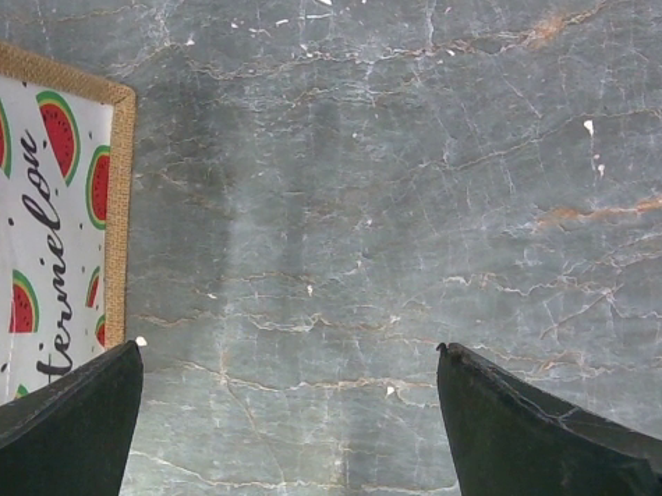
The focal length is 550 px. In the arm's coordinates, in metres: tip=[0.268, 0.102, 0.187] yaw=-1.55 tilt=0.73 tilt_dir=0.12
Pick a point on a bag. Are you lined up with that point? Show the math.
Bag: pixel (17, 230)
Spot straight below the gripper: (316, 280)
Offset right in the image ~ -0.114 m
Offset up in the image ~ 0.033 m
Image right, in the arm's axes = (cos(yaw), sin(yaw)) = (cos(-1.55), sin(-1.55)) = (0.021, -1.000)
Image up, in the arm's axes = (-sin(yaw), cos(yaw)) = (1.000, 0.021)
Move = offset right * image right + offset up * image up = -0.114 * (0.021, -1.000) + 0.033 * (1.000, 0.021) = (0.031, 0.115) m
Goal = tip + move = (0.268, 0.102) + (0.031, 0.115) = (0.299, 0.217) m
Length of the move = sqrt(0.031**2 + 0.115**2) = 0.119 m
Lined up (within 0.02 m)? 0.119 >= 0.02, so no
